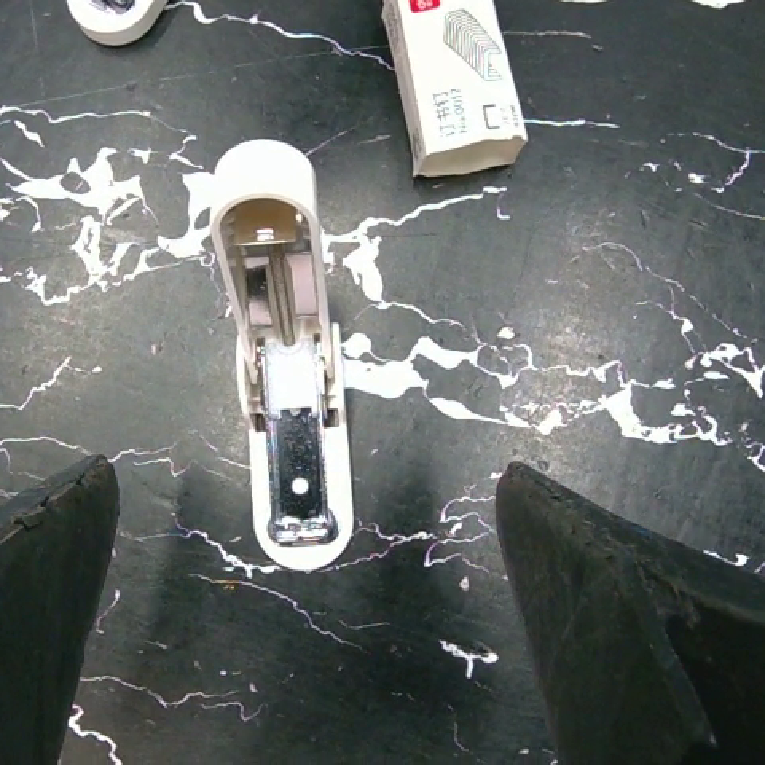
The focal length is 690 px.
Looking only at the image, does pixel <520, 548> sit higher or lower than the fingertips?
Lower.
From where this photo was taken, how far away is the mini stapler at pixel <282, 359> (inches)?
7.1 in.
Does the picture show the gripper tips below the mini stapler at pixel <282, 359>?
Yes.
